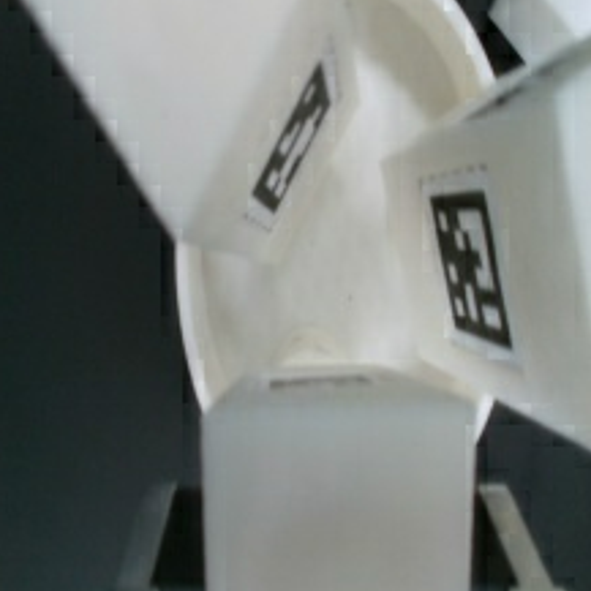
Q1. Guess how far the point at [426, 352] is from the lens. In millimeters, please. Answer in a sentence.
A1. Relative to the camera, the point at [426, 352] sits at a depth of 126 mm.

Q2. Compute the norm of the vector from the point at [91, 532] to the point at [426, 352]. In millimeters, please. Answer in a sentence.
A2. The real-world distance between the point at [91, 532] and the point at [426, 352] is approximately 132 mm.

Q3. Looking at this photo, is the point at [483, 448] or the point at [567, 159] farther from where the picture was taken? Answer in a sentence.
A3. Of the point at [483, 448] and the point at [567, 159], the one farther from the camera is the point at [483, 448].

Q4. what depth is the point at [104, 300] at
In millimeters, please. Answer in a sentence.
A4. Seen from the camera, the point at [104, 300] lies at a depth of 160 mm.

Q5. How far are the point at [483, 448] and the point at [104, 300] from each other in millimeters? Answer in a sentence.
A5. The estimated distance from the point at [104, 300] to the point at [483, 448] is 146 mm.

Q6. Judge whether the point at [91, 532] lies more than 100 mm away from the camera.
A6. yes

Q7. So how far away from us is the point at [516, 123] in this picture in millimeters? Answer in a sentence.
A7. From where the picture was taken, the point at [516, 123] is about 76 mm away.

